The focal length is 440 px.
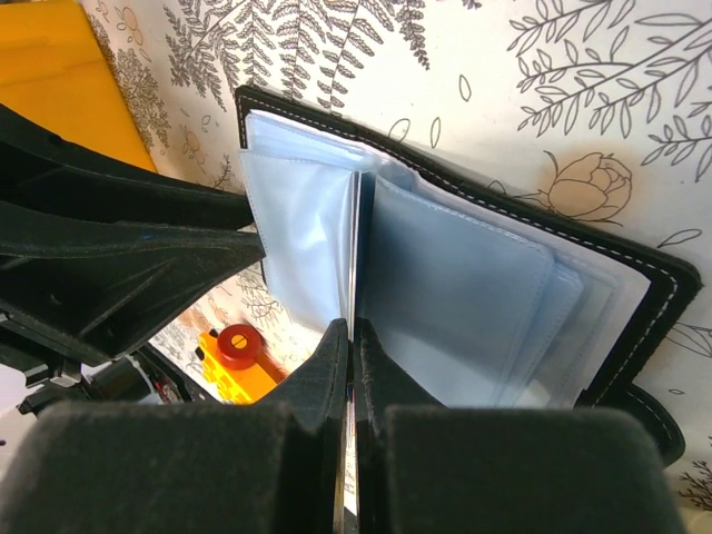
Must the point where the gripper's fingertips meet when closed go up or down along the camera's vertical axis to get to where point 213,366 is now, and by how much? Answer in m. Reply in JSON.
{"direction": "down", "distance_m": 0.041}

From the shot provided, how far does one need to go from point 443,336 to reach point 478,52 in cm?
8.5

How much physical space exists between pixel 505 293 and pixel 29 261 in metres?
0.159

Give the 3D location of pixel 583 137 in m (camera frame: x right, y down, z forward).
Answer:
(0.051, -0.030, 0.098)

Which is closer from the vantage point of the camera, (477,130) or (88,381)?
(477,130)

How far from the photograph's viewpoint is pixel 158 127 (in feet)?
0.766

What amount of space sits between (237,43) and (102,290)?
10.8 centimetres

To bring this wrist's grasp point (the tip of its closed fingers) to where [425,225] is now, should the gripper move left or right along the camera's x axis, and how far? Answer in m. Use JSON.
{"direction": "right", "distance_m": 0.022}

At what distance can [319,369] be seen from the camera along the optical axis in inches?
3.84

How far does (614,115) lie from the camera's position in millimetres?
92

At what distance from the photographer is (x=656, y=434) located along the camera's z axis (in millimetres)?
117

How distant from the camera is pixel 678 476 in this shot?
0.124m

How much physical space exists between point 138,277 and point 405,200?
11.2 cm

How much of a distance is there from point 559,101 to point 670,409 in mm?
86

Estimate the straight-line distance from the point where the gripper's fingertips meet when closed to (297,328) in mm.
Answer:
95

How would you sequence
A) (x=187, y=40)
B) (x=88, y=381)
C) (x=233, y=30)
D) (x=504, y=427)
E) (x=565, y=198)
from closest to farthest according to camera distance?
1. (x=504, y=427)
2. (x=565, y=198)
3. (x=233, y=30)
4. (x=187, y=40)
5. (x=88, y=381)

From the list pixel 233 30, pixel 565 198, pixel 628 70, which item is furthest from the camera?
pixel 233 30

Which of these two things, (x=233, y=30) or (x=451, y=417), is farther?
(x=233, y=30)

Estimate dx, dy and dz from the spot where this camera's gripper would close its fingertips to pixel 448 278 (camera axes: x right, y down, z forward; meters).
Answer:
(0.030, -0.018, -0.015)

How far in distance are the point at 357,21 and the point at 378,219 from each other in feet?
0.191

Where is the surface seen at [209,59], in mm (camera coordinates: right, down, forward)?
(-60, -86, 176)

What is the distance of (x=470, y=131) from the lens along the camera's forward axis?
116 mm

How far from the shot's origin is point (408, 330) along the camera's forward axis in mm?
155

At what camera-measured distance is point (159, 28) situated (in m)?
0.189

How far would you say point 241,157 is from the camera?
176 millimetres

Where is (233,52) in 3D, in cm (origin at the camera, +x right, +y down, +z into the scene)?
(-4.7, -8.3, 16.4)

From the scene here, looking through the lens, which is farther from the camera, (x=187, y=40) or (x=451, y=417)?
(x=187, y=40)
